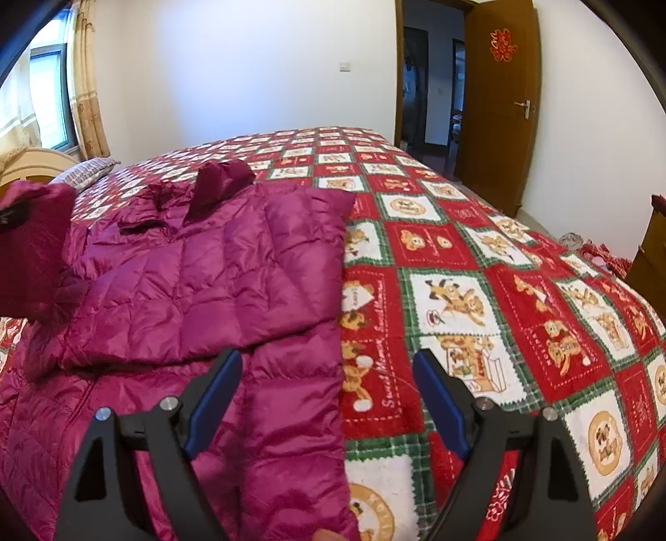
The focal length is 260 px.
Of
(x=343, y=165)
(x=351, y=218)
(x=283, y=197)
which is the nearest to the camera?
(x=283, y=197)

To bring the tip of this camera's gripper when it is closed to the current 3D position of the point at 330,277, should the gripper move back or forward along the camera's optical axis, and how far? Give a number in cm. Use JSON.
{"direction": "forward", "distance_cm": 4.3}

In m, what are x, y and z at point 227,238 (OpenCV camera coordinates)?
(-0.088, -0.043, 0.217)

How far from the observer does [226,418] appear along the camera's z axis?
0.358 ft

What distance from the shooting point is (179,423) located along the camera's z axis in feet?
0.197

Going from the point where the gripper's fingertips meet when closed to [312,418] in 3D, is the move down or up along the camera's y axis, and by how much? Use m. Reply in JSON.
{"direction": "down", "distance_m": 0.029}

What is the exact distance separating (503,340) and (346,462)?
0.141m

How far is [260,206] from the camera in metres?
0.250

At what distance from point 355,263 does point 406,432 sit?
15.3 cm

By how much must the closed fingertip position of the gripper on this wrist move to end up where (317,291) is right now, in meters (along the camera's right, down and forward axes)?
(-0.006, -0.033, 0.030)

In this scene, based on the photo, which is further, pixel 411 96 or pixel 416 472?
pixel 411 96

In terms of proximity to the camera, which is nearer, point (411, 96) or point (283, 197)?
point (283, 197)

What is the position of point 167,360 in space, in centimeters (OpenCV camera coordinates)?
(-10.1, 4.8, 13.5)

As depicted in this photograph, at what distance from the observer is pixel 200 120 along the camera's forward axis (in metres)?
1.548

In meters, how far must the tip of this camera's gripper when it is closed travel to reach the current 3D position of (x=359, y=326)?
0.053

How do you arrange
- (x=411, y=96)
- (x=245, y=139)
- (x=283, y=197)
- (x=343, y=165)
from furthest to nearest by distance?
(x=411, y=96) > (x=245, y=139) > (x=343, y=165) > (x=283, y=197)

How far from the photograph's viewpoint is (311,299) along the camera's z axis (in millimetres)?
156

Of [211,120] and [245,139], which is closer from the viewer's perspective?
[245,139]

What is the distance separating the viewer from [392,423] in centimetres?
11.8

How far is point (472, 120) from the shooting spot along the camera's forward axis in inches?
68.28

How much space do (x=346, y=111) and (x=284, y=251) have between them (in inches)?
81.93

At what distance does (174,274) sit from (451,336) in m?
0.236

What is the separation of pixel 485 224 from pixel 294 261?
0.277m

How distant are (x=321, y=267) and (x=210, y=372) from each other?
10.8 centimetres

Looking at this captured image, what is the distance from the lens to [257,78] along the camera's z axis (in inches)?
55.89

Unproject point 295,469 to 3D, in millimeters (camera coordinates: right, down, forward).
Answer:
(-13, 84, 92)

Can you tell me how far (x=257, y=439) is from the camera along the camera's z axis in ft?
0.337
